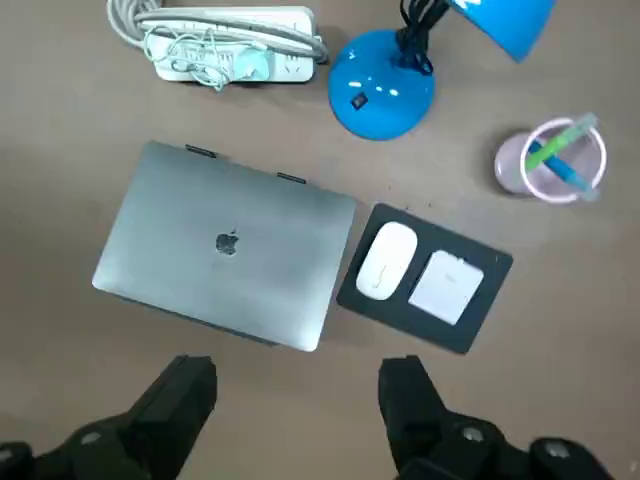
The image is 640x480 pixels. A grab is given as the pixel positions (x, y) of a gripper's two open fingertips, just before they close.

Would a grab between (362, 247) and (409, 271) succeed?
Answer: Yes

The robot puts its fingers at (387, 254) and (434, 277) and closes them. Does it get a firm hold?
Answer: No

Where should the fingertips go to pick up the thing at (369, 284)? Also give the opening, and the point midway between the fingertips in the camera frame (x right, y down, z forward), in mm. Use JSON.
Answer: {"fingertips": [[361, 248], [410, 272]], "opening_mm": 77, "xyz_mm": [89, 23, 549]}

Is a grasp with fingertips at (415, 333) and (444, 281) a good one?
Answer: No

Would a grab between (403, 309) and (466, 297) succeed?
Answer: No

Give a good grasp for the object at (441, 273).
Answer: [[404, 294], [464, 312]]

